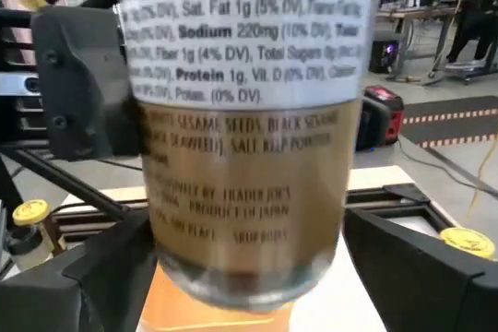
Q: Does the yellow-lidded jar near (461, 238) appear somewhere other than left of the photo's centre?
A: yes
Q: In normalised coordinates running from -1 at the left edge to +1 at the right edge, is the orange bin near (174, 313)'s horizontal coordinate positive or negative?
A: negative
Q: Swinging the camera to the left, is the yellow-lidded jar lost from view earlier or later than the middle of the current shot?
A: earlier
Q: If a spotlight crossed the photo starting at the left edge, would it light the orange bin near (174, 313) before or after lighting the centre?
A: before
